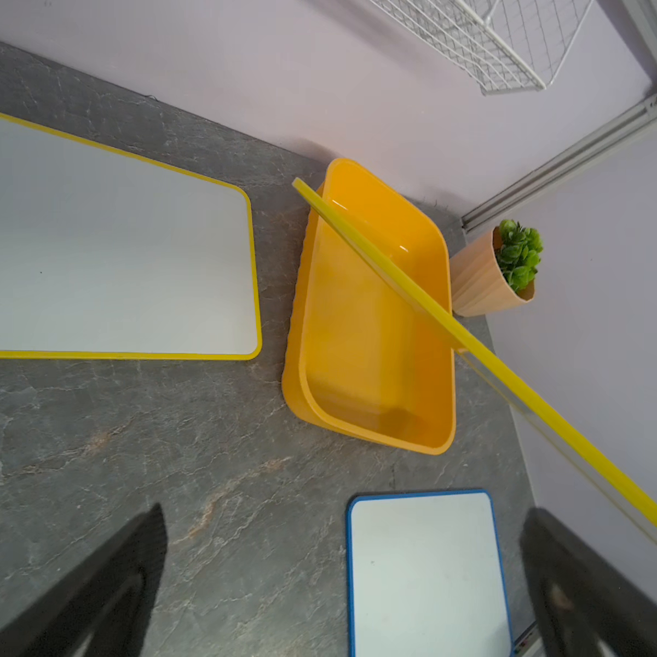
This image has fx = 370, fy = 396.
gripper advance to level with the whiteboard located at (49, 245): 25.9 centimetres
required lateral move for the whiteboard located at (49, 245): Left
